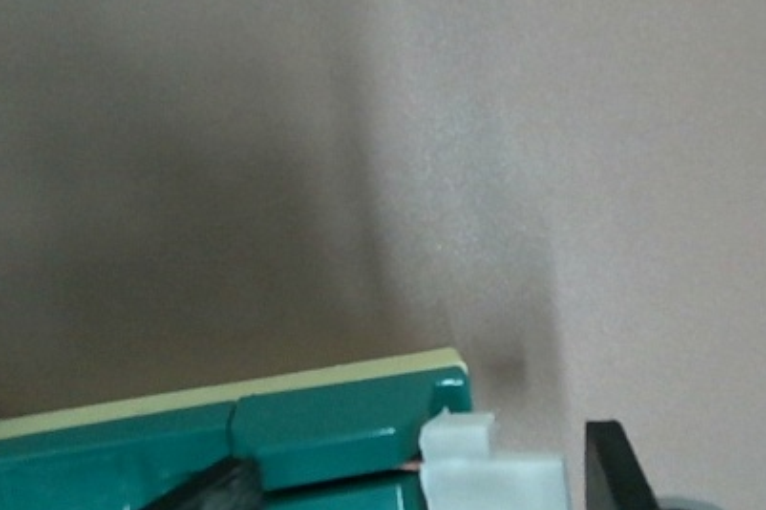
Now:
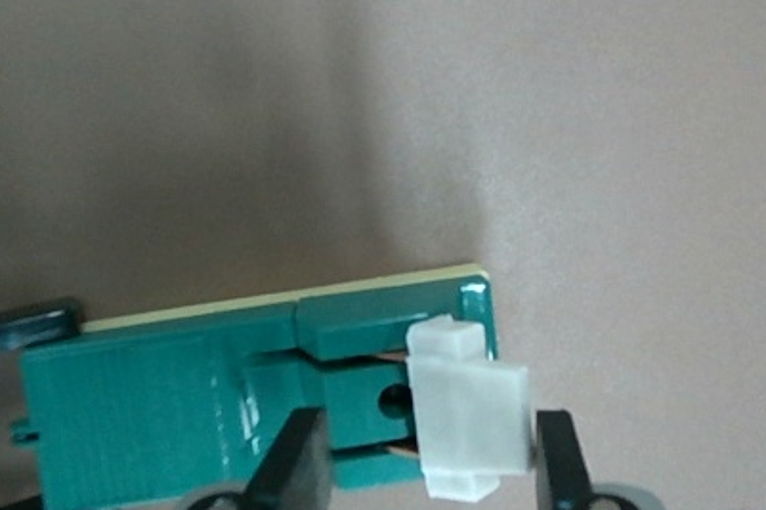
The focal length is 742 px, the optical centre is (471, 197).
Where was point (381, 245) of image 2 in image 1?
[339, 327]
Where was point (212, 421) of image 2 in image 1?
out of view
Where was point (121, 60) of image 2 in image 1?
[26, 107]
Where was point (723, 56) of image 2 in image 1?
[733, 106]
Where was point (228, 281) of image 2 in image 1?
[154, 373]
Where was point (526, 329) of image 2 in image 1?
[510, 423]
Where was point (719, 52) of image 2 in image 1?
[729, 102]
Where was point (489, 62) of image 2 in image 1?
[469, 111]
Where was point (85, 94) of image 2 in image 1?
out of view
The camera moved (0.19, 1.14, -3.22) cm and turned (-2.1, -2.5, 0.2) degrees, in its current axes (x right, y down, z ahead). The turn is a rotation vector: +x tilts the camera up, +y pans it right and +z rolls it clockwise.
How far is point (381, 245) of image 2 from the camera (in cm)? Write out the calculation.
Same point in image 1: (339, 327)
Lens distortion: small
With the camera's turn undone = (339, 327) rotated by (2.1, 2.5, -0.2) degrees = (373, 299)
Parallax in y = 299 − 245 = 54 px
Pixels from centre = 299 − 197 = 102 px
Depth = (focal length × move down − pixels from centre × move ahead) ÷ parallax = (742 × 1.14 − 102 × (-3.22)) ÷ 54 = (845.88 − (-328.44)) ÷ 54 = 1174.32 ÷ 54 = 21.7 cm
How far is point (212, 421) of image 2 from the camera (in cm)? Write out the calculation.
Same point in image 1: out of view, so can't triangulate
Depth ≈ 18.6 cm
